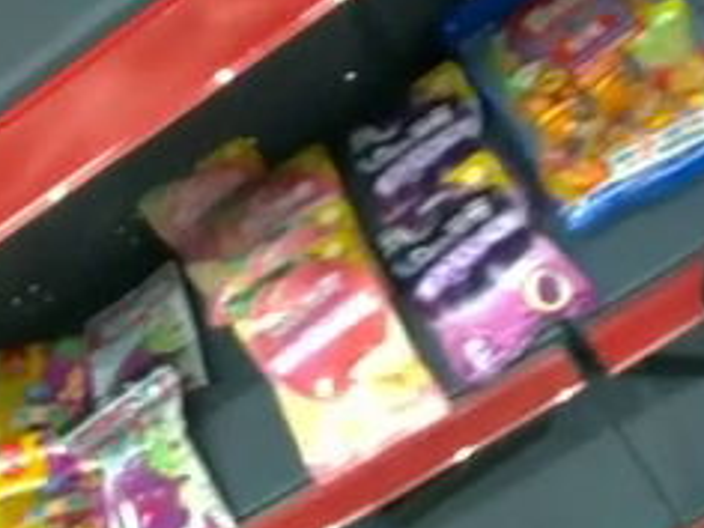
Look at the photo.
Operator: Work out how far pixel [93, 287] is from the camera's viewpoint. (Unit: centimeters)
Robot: The depth is 88.5 centimeters.
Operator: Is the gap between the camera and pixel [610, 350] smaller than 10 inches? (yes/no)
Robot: no
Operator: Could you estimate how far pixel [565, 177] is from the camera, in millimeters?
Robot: Pixel [565, 177] sits about 704 millimeters away.
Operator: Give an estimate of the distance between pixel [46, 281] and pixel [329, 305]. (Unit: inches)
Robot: Around 11.3 inches, point to point.
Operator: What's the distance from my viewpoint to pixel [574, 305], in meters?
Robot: Estimated at 0.679 meters.
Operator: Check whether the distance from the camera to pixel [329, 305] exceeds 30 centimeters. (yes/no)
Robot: yes
